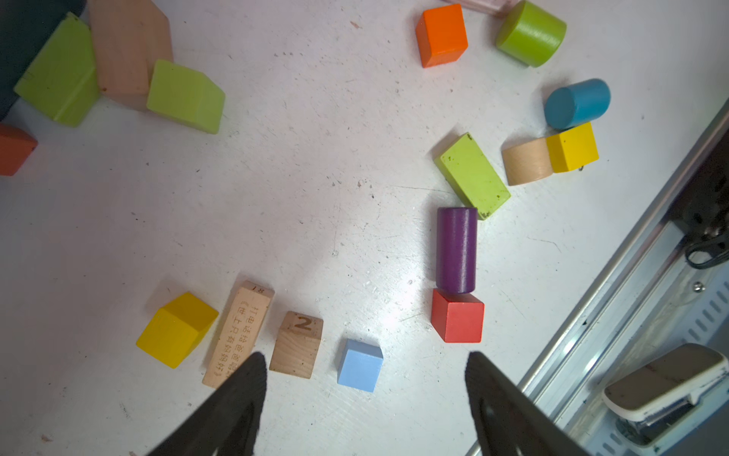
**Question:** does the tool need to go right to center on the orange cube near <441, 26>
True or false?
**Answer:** True.

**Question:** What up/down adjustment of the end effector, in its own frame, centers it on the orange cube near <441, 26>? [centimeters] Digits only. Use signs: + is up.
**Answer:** 12.4

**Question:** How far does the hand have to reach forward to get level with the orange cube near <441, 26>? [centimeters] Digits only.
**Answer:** 15.7

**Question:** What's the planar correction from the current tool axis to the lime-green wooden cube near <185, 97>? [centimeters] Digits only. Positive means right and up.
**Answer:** [-11.1, 8.2]

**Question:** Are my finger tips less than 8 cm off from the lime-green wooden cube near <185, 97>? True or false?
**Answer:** False.

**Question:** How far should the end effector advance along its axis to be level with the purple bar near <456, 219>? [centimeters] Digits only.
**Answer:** 10.4

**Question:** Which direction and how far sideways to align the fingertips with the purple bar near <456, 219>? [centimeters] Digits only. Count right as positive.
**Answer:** 6.6

